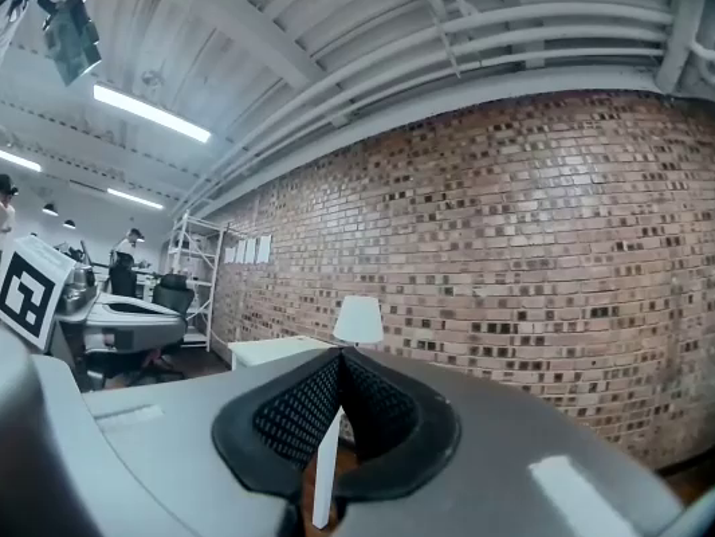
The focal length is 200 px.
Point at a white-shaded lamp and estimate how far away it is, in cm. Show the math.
Position in the image: (360, 321)
Edge pixels: (338, 319), (380, 319)
Size in the image = 380 - 338 = 42 px
Real size ≈ 16.6 cm
Depth = focal length * real size / size in the image = 200 * 16.6 / 42 = 79.0 cm
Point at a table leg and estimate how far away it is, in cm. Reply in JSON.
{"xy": [330, 436], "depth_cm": 55.8}
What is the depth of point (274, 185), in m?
2.247
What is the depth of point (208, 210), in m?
3.696
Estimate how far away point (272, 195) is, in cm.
221.0
